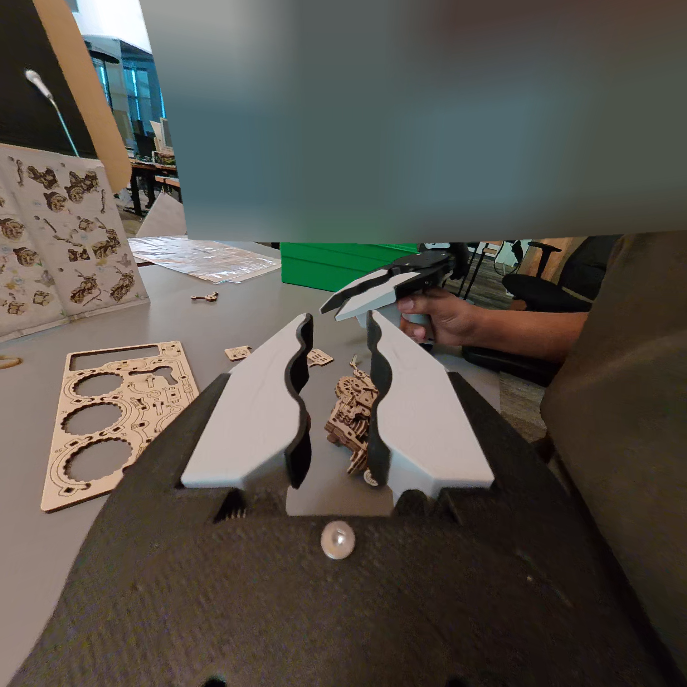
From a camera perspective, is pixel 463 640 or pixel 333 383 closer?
pixel 463 640

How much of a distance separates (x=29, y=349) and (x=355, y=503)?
320 mm

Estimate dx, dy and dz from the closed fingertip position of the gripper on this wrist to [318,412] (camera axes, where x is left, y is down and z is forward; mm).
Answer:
(22, 76, 107)

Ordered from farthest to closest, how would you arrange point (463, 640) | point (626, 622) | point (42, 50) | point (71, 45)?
point (71, 45)
point (42, 50)
point (626, 622)
point (463, 640)

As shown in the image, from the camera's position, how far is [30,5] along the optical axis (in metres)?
0.298

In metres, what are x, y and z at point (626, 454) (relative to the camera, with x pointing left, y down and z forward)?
(-0.167, 0.065, 0.169)

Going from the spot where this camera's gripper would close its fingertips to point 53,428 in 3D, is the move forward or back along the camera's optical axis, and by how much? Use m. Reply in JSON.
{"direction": "forward", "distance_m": 0.046}

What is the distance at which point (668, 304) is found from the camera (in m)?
0.176

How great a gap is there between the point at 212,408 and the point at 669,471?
0.704 ft

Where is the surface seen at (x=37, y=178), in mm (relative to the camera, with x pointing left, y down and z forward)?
(301, -163, 283)

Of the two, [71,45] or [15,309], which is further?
[71,45]

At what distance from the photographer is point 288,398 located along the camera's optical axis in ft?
0.277

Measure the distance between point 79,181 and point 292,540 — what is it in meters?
0.435

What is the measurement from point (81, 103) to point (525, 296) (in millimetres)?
2097

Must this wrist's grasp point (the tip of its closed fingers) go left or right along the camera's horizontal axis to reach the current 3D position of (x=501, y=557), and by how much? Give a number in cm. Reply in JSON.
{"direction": "right", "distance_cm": 2.6}

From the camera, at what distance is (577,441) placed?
212 millimetres

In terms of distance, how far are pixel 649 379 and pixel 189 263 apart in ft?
2.035

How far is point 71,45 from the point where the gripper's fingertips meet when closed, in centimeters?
48.0

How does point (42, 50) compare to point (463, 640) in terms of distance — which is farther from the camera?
point (42, 50)

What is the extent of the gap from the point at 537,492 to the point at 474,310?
12.24 inches

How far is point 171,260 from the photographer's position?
0.540 metres

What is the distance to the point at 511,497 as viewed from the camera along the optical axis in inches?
2.38

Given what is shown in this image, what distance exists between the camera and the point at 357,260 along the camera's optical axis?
1.676 feet

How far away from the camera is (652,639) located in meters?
0.126

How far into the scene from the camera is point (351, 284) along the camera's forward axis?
0.334 m

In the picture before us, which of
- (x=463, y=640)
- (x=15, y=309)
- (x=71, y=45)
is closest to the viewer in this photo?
(x=463, y=640)

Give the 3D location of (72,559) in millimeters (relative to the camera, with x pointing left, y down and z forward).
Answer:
(132, 105, 140)
